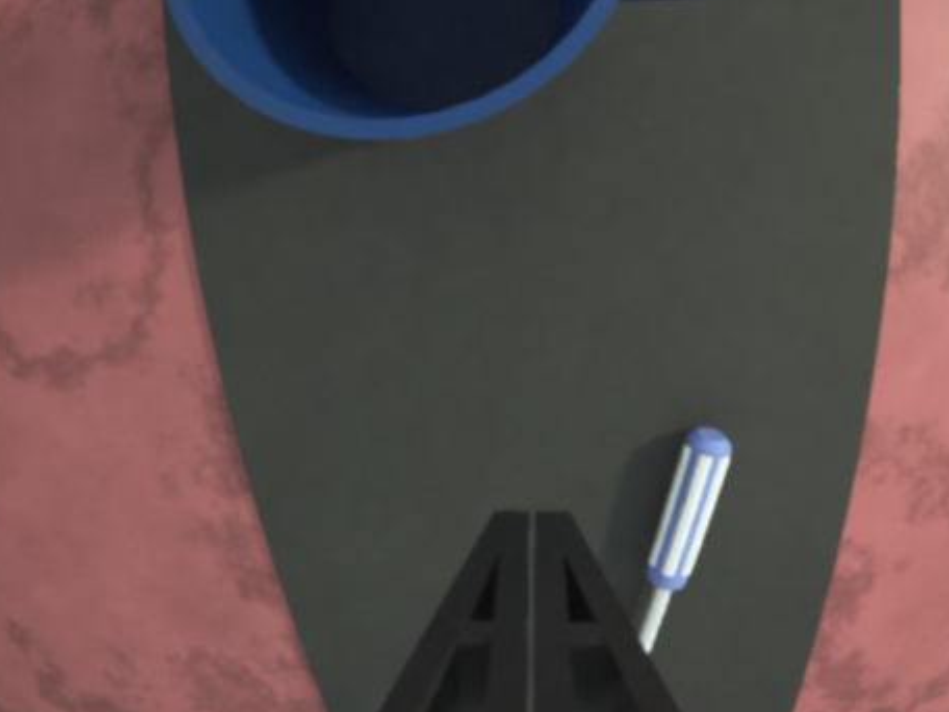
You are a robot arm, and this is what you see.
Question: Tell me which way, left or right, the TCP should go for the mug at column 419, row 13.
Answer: I'd say left.

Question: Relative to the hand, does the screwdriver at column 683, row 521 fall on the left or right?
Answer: The answer is right.

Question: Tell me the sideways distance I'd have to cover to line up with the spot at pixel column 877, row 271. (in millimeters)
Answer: 118 millimeters right.

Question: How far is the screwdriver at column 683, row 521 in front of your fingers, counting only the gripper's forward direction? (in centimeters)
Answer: Roughly 11.9 centimeters ahead of the tips.

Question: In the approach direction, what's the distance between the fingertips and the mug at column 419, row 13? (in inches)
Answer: I'd say 4.8 inches.

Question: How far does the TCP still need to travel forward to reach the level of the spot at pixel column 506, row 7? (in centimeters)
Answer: About 12.4 centimeters.

